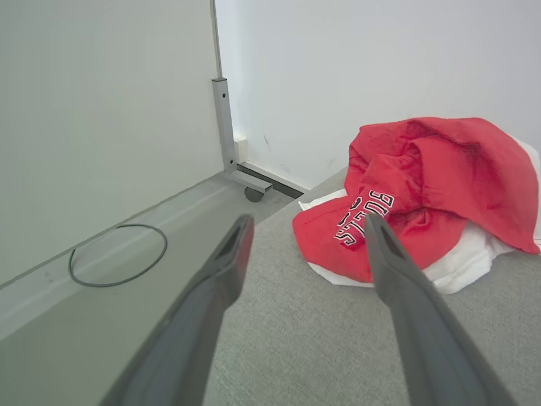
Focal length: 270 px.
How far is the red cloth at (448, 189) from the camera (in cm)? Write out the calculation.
Physical size ≈ 23.8 cm
Edge pixels: (297, 215), (536, 175)
Size in the image = sqrt((536 - 297)^2 + (215 - 175)^2) = 242 px
Distance from the camera = focal length * physical size / size in the image = 270 * 23.8 / 242 = 26.6 cm
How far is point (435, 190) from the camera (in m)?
0.24
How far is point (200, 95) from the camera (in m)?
0.77
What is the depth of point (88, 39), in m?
0.51
